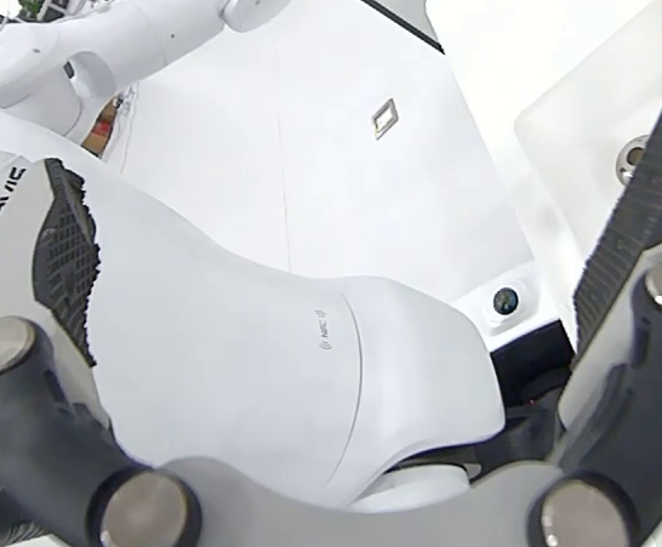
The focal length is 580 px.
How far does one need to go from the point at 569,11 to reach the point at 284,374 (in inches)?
20.33

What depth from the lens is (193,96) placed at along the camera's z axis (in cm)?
395.3

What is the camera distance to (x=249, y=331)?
50.9cm

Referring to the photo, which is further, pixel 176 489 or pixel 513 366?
pixel 513 366

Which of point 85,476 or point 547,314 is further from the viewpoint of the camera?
point 547,314

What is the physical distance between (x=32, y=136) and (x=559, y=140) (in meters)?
0.487

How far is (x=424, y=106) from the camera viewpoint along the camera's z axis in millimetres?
1994

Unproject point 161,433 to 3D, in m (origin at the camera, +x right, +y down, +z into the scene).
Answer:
(-0.118, 0.105, 0.440)

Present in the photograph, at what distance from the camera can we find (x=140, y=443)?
42.9 cm

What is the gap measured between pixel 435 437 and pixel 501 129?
0.359 metres

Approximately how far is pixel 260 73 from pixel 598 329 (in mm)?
3491

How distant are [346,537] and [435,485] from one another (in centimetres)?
52.6

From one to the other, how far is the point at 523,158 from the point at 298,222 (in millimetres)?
1923

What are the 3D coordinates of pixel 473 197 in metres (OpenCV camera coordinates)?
(0.400, -0.220, 1.715)

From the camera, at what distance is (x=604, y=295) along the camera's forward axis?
0.086 m

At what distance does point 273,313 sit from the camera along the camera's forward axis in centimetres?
53.4

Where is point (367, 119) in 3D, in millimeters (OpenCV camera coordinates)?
(112, -606, 2268)

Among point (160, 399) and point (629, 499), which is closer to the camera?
point (629, 499)

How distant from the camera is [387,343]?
0.569 metres

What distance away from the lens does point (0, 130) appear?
1.382 ft

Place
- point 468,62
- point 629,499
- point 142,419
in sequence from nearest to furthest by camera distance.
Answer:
1. point 629,499
2. point 142,419
3. point 468,62

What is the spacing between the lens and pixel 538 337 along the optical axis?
0.977 meters

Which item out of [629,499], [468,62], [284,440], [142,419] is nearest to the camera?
[629,499]
